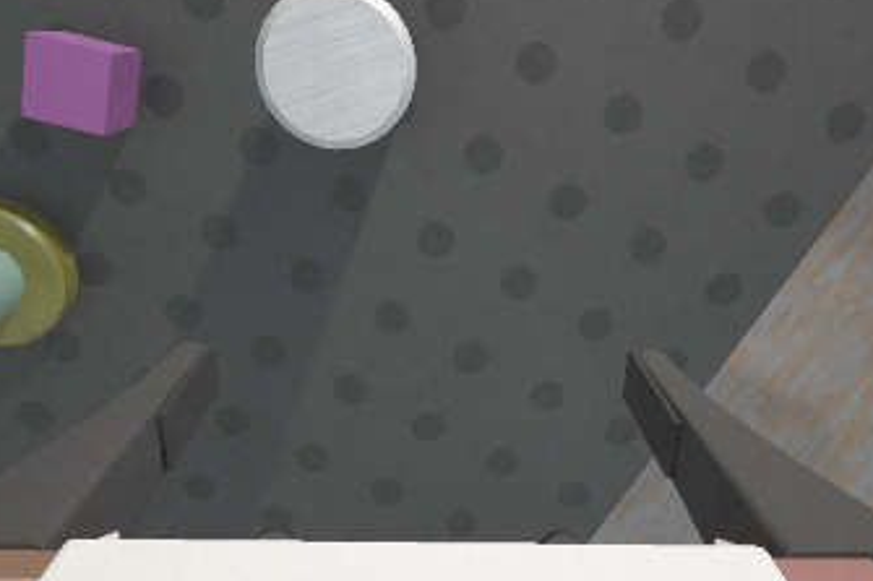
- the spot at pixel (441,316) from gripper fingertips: 11.8 inches
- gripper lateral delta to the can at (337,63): 1.4 inches to the left
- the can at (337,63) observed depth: 11.6 inches
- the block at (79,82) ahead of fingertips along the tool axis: 9.4 inches
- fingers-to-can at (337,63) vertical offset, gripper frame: 2.4 inches up
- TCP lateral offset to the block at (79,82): 6.9 inches to the left
